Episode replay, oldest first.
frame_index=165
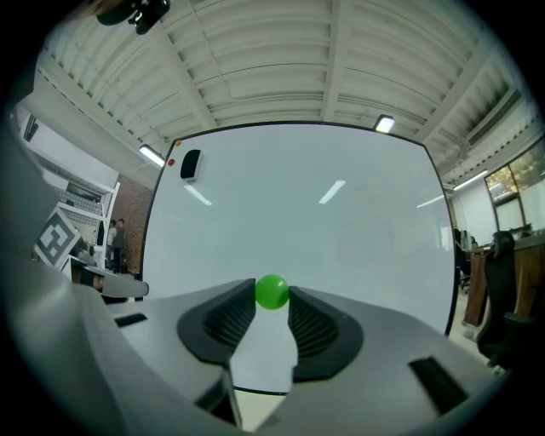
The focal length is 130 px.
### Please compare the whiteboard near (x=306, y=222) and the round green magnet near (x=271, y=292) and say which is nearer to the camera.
round green magnet

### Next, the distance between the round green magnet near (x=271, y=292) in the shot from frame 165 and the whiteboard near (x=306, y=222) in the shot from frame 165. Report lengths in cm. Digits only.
23.4

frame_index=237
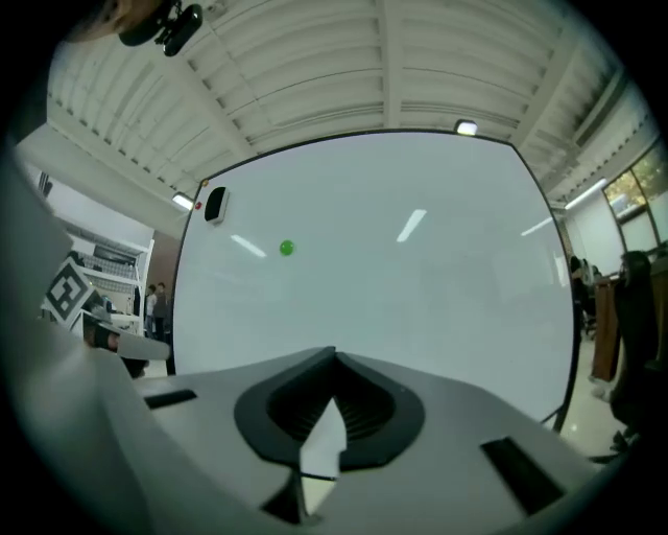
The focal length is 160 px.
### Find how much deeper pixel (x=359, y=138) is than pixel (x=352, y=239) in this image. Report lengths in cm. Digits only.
7.3

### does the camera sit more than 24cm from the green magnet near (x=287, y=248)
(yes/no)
Yes.

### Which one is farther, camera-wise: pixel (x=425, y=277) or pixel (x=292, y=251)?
pixel (x=292, y=251)

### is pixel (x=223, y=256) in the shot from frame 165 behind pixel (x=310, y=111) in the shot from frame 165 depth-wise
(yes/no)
No.

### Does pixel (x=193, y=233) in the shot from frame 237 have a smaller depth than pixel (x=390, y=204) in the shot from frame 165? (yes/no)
No.

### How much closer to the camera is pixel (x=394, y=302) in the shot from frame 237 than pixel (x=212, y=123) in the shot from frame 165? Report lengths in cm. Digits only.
120.1

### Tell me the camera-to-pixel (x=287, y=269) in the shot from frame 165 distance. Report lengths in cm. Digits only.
28.9

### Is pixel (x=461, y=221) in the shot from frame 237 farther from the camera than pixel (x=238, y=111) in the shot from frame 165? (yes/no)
No.

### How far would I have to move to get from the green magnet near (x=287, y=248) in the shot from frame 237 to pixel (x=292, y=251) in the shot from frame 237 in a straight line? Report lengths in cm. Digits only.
1.5

